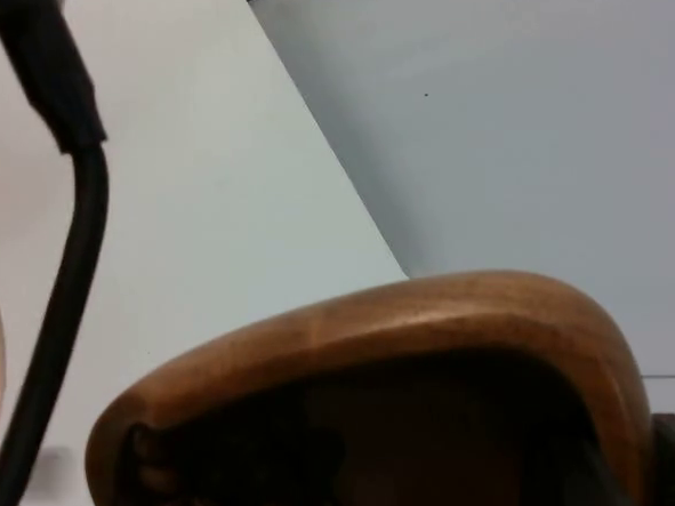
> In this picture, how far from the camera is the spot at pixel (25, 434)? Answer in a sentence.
In this image, the depth of the spot at pixel (25, 434) is roughly 5.6 in.
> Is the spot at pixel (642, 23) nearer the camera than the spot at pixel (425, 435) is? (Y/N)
N
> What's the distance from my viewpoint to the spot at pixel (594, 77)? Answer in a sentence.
The depth of the spot at pixel (594, 77) is 17.3 in.
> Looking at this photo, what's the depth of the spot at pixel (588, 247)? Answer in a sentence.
Looking through the camera, the spot at pixel (588, 247) is about 20.4 in away.
